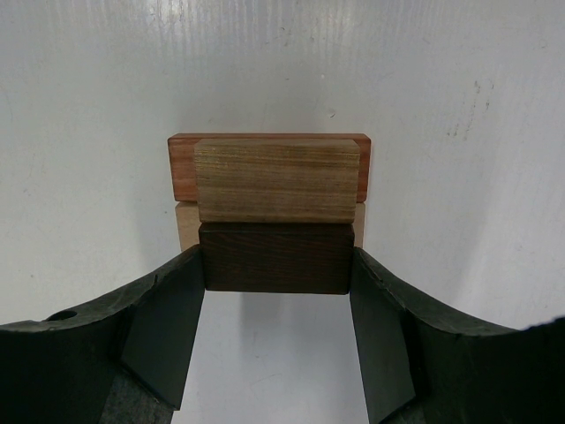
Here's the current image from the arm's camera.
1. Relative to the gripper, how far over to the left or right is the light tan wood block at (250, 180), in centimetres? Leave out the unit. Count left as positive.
+0.9
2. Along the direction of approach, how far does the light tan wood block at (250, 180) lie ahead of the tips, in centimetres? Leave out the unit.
0.8
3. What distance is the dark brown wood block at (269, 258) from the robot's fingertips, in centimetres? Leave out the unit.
1.2
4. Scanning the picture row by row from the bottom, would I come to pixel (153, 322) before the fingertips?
yes
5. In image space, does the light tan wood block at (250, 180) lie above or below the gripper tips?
above
